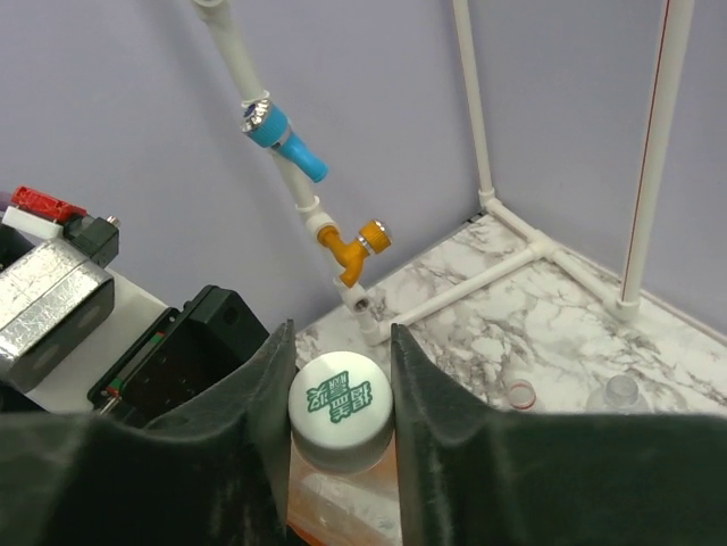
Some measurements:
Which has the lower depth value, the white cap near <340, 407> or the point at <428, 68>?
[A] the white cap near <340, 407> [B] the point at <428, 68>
A
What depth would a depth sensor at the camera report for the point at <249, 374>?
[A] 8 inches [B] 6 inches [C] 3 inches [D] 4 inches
D
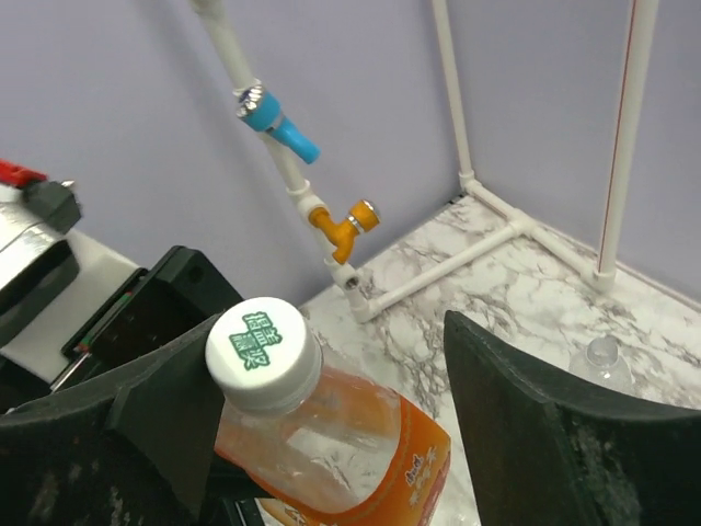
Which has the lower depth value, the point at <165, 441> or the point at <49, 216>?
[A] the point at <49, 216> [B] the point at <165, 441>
B
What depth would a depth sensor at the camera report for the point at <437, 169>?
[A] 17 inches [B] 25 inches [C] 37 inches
C
